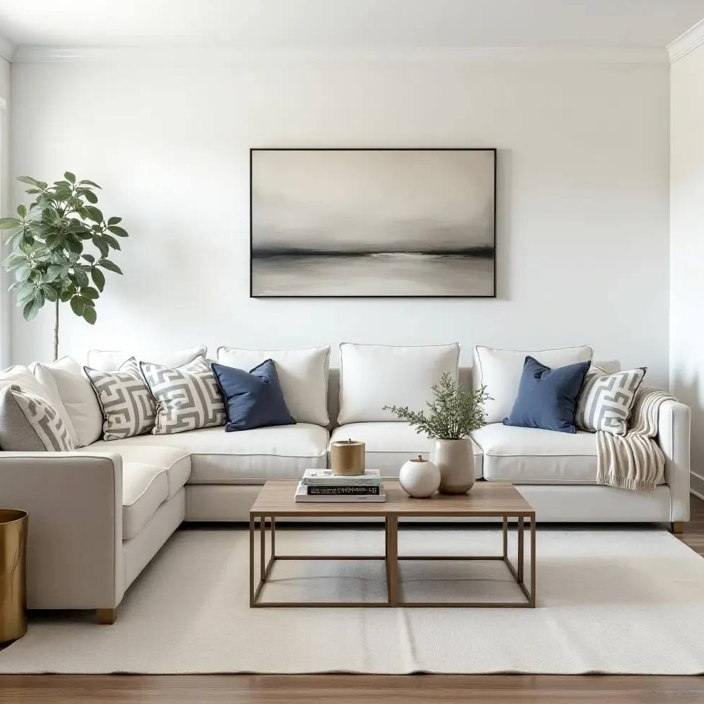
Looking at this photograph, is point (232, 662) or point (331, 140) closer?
point (232, 662)

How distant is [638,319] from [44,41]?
4.18 metres

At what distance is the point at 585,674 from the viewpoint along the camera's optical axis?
2.33m

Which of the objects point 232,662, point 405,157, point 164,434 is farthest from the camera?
point 405,157

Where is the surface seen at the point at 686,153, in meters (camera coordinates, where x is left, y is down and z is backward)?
(-2.07, -1.22, -4.81)

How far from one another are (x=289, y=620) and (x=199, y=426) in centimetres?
168

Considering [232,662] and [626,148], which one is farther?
[626,148]

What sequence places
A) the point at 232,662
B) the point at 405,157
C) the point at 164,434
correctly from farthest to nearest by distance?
1. the point at 405,157
2. the point at 164,434
3. the point at 232,662

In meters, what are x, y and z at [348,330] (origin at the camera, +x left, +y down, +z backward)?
(0.02, -0.14, -5.11)

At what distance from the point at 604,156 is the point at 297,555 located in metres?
3.26

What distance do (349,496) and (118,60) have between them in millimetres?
3493

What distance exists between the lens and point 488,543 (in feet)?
12.1

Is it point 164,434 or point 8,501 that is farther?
point 164,434

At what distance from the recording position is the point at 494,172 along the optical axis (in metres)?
5.02

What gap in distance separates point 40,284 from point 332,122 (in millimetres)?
2062

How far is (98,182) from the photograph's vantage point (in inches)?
199

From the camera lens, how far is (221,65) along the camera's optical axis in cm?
503

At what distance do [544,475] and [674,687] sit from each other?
1.66 metres

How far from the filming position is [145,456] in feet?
11.7

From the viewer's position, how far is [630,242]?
5071mm

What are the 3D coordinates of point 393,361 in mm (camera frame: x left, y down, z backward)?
(-243, 54, -4589)

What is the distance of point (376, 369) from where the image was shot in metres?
4.57

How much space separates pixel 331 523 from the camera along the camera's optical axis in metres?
4.03
